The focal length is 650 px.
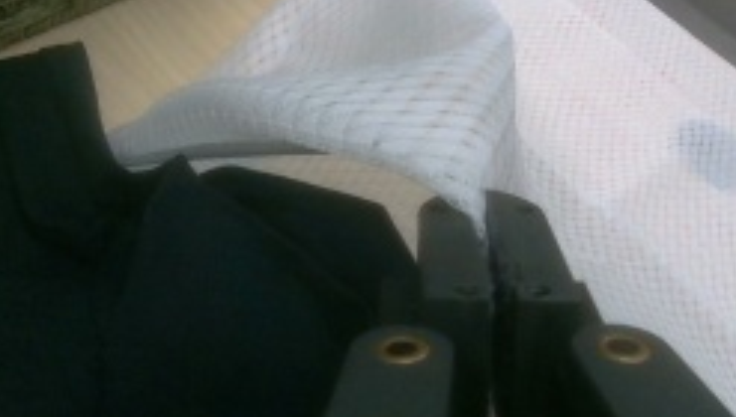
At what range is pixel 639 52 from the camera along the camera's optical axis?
0.371 meters

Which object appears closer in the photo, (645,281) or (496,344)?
(496,344)

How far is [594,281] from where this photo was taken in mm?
276

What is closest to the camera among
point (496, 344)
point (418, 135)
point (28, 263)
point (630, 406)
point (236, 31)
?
point (630, 406)

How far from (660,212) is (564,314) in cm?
25.6

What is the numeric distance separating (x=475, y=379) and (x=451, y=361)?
0.039 feet

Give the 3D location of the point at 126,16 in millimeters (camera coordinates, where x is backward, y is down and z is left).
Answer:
(-315, -92, 114)

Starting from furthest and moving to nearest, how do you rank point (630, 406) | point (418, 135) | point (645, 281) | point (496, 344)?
1. point (645, 281)
2. point (418, 135)
3. point (496, 344)
4. point (630, 406)

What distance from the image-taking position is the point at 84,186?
0.178 m

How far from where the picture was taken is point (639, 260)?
0.286 meters

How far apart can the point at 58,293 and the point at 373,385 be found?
13.1 cm

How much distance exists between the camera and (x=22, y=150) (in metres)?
0.177

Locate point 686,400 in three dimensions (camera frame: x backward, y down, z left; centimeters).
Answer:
(-6.0, 1.9, -3.1)

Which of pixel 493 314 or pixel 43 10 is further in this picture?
pixel 43 10

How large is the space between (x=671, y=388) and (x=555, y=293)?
20 mm

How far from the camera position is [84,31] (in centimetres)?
30.6

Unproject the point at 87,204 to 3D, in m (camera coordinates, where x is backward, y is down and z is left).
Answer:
(-0.176, -0.001, 0.074)

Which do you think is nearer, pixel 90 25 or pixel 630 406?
pixel 630 406

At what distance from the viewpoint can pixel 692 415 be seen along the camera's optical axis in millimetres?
58

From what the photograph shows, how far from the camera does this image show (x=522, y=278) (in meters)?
0.083

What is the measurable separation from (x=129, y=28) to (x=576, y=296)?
0.287 meters

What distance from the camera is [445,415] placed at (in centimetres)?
6.1

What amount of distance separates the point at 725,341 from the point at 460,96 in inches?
8.20
